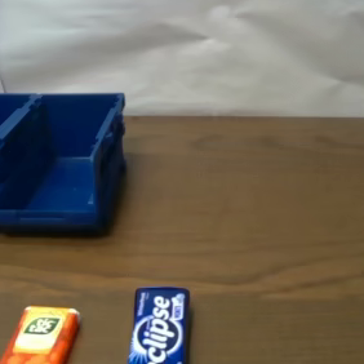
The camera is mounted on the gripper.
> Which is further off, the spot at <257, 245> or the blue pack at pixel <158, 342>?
spot at <257, 245>
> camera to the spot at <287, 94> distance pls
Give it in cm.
56.6
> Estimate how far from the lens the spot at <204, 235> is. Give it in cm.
38.3
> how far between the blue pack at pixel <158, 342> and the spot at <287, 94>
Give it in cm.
40.5
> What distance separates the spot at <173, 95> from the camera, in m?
0.576
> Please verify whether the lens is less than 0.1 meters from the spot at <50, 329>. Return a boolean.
false
